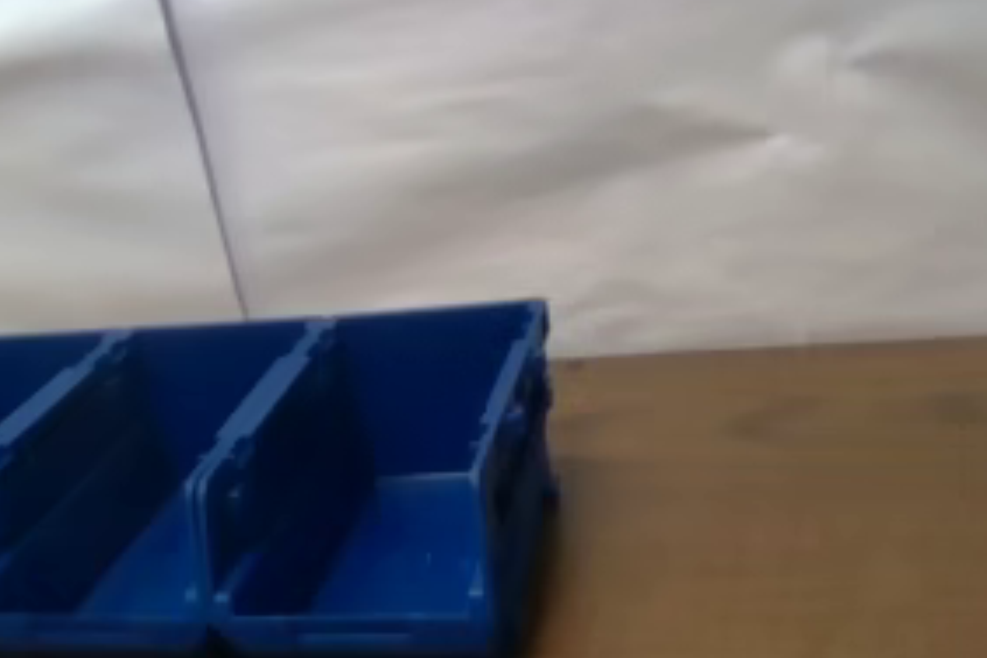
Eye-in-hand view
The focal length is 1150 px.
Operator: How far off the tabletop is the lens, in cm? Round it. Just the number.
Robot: 25
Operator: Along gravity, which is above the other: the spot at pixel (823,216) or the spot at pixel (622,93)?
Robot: spot at pixel (622,93)
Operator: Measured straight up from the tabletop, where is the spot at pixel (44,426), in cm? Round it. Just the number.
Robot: 8
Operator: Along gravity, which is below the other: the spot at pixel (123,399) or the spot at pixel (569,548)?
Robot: spot at pixel (569,548)
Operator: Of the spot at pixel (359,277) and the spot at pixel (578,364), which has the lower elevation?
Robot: spot at pixel (578,364)
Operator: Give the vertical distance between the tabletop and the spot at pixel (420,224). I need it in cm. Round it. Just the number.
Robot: 8
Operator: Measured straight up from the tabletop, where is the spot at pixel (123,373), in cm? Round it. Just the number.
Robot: 7
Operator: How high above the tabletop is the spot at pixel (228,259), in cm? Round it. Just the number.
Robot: 7
